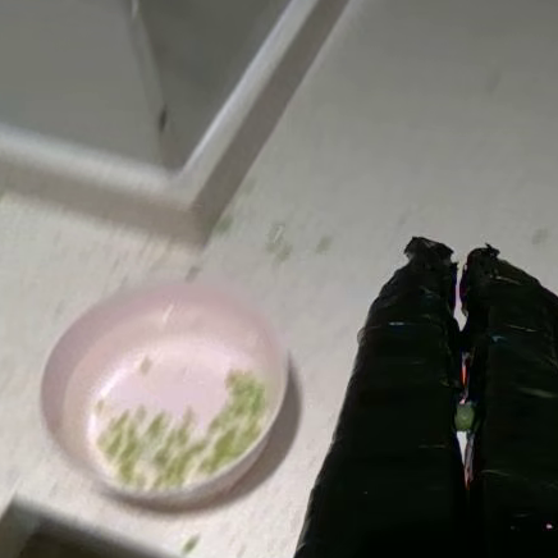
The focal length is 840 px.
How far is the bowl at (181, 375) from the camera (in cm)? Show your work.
Actual span ≈ 12.3 cm
Opposite edges: (87, 470), (251, 306)
Apparent span = √((251 - 87)² + (470 - 306)²) = 232 px
Distance = focal length × actual span / apparent span = 840 × 12.3 / 232 = 44.5 cm
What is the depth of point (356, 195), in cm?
53.6
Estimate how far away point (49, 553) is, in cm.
50.5
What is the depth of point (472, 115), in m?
0.578
